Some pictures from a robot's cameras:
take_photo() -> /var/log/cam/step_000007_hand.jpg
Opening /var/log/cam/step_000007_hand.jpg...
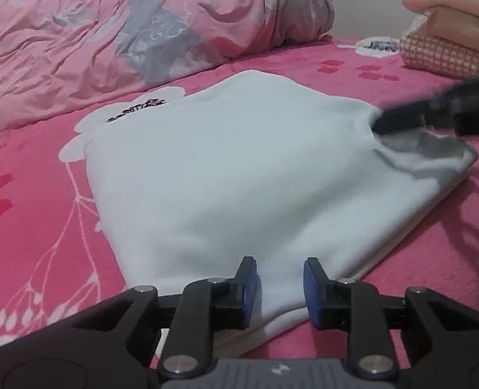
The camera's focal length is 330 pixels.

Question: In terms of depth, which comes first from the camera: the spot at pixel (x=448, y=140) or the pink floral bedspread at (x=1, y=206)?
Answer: spot at pixel (x=448, y=140)

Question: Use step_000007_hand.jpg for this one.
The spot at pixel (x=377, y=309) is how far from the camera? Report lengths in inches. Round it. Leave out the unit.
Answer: 3

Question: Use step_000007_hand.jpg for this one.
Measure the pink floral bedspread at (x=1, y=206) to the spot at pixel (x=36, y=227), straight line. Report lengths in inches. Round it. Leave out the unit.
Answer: 4

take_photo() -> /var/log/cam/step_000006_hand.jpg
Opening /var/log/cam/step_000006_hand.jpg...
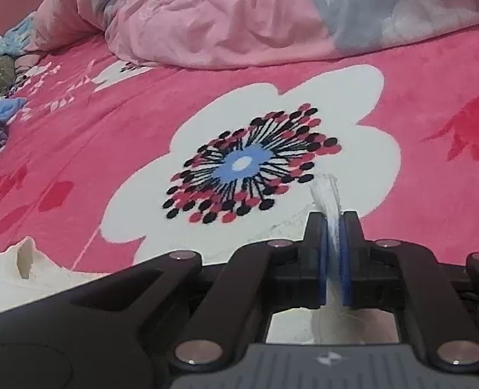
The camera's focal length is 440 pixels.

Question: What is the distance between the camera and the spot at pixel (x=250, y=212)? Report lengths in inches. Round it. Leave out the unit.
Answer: 11

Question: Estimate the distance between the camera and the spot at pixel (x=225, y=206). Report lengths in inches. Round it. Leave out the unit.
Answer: 12

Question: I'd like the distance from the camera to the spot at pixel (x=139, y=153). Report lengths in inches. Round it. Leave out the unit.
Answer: 17

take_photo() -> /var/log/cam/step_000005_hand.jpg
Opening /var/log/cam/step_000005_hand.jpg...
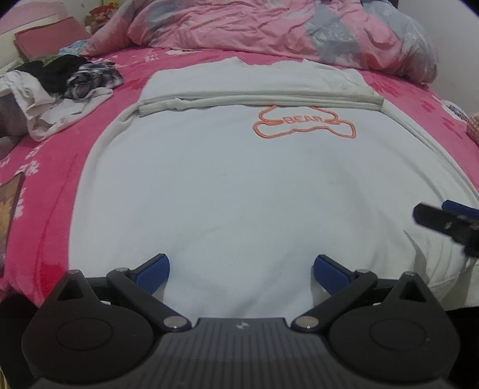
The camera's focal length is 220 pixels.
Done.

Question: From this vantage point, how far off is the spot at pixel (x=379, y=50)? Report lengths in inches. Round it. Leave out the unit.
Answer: 18

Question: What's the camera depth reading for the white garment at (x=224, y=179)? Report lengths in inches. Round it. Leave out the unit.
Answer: 8

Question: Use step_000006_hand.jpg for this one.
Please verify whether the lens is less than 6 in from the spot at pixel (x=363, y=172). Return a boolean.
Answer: False

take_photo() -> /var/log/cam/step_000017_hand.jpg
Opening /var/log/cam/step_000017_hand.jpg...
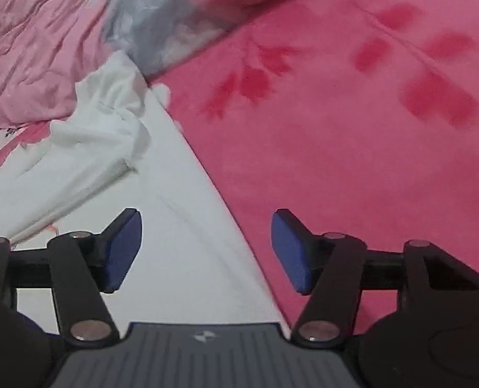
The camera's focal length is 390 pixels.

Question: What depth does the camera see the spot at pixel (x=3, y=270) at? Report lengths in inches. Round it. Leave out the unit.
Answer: 3

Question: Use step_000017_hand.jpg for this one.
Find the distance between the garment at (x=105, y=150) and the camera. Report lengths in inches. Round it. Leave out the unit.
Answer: 17

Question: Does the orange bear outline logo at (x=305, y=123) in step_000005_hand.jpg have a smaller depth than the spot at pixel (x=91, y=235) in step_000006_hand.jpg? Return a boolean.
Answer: True

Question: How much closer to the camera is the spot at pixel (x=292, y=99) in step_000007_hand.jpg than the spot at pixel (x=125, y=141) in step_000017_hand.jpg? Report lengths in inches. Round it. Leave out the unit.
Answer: 5

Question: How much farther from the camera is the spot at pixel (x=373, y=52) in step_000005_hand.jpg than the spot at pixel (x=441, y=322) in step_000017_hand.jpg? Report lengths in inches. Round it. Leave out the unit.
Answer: 16

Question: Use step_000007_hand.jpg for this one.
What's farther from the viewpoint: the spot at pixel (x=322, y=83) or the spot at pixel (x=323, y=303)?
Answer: spot at pixel (x=322, y=83)

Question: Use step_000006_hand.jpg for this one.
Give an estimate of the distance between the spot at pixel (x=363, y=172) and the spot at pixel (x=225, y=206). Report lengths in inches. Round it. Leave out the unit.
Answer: 4

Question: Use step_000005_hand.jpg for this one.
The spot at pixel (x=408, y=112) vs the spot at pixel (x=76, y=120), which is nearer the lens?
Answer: spot at pixel (x=76, y=120)

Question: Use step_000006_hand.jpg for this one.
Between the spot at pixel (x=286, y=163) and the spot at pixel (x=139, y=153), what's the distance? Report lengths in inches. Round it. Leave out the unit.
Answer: 7

